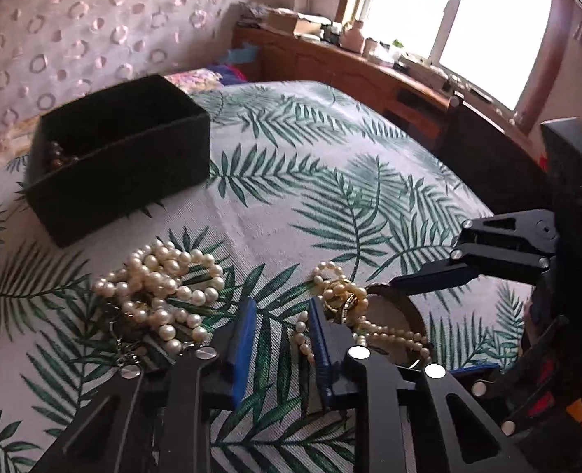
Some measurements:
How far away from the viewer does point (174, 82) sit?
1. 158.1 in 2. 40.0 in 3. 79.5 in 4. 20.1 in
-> 2.
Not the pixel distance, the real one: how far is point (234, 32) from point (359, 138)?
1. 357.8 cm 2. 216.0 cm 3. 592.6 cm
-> 2.
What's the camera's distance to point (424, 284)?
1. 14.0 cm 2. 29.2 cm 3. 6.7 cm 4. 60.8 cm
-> 1.
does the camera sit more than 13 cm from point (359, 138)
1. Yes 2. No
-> 1.
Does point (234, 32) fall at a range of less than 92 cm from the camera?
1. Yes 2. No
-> 2.
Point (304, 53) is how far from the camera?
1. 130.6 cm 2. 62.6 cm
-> 1.
